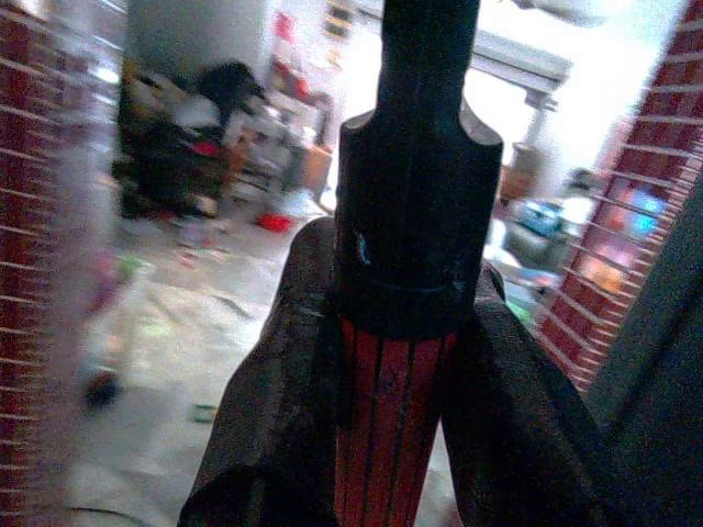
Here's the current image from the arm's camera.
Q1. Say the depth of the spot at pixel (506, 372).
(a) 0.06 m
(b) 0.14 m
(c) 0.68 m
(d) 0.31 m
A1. (a) 0.06 m

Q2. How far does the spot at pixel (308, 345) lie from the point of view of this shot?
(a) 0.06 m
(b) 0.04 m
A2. (a) 0.06 m

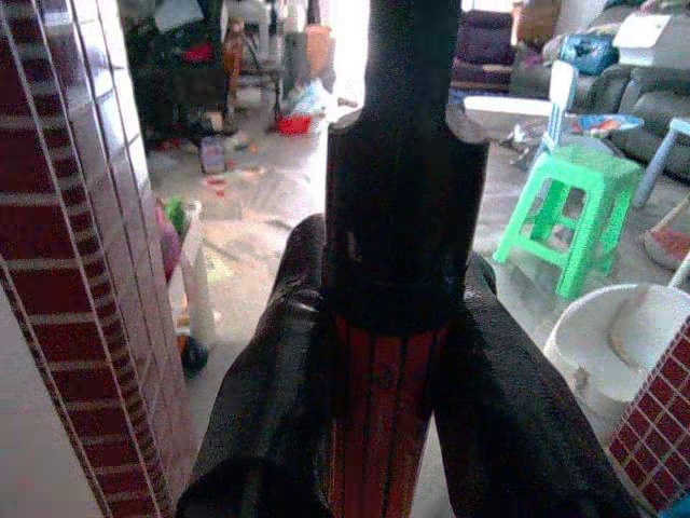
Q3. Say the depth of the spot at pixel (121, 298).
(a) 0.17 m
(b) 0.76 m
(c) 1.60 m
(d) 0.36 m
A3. (d) 0.36 m

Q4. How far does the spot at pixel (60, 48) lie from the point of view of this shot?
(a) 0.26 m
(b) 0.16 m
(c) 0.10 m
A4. (a) 0.26 m

